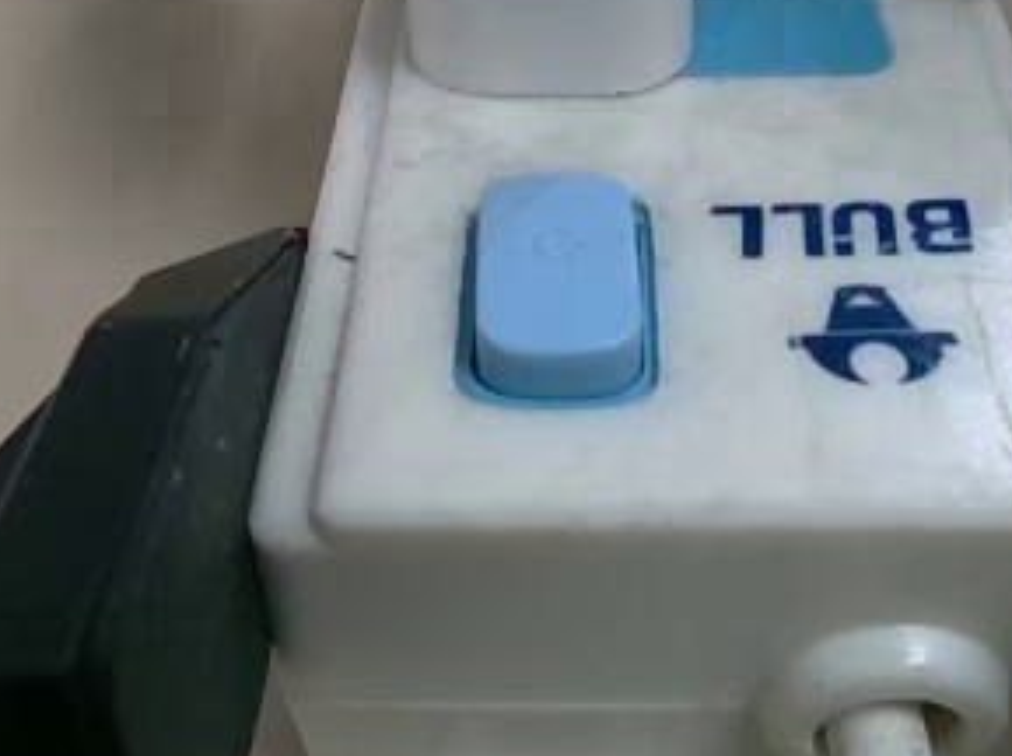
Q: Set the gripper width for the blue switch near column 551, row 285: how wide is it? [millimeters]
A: around 12 mm
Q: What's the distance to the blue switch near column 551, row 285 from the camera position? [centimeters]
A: around 8.9 cm
